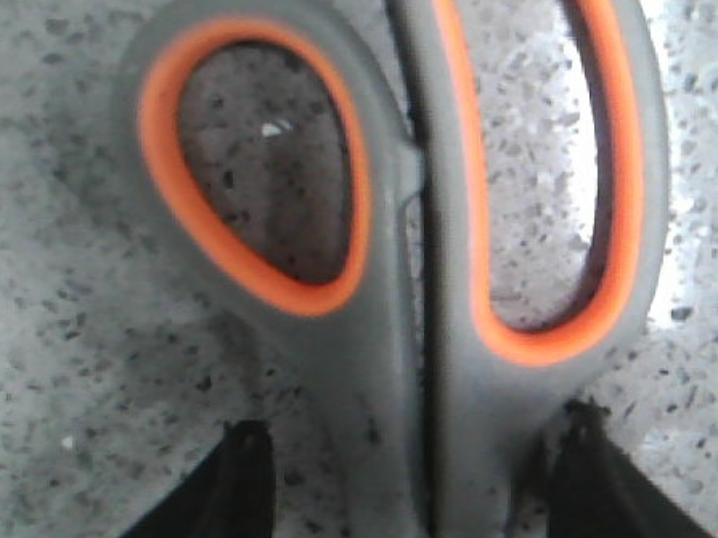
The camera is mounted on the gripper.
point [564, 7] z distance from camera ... 11.4cm
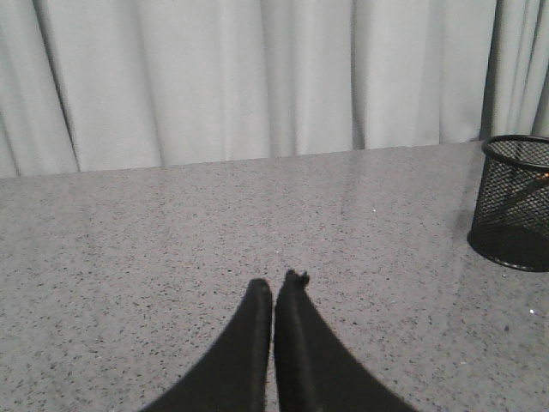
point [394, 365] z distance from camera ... 27.4cm
